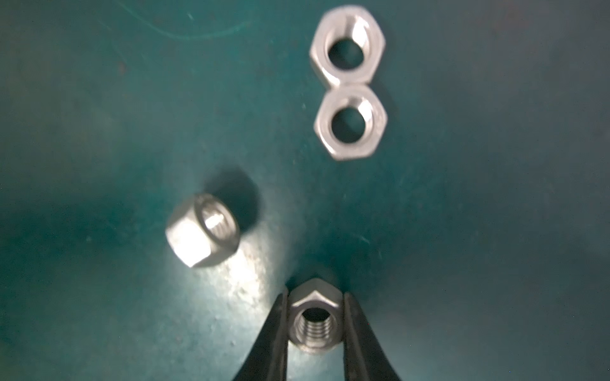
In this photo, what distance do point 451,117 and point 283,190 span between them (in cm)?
7.4

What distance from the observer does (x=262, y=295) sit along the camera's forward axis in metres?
0.098

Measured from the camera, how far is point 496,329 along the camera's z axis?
0.321 ft

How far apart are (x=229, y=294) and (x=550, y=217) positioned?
14.4cm

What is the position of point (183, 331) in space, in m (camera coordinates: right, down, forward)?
(-0.061, 0.066, 0.102)

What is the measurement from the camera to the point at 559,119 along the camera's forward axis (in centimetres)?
8.6

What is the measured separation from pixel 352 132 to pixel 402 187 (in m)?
0.030

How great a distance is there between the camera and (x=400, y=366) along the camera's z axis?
10.1 centimetres

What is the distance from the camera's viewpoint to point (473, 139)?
0.088m

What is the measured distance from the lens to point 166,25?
0.277 ft

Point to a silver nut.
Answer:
(314, 298)

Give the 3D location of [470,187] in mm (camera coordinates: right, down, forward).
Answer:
(66, 1, 90)

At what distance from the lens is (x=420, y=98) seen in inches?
3.38

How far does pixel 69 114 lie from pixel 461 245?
6.88 inches

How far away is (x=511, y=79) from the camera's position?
84mm
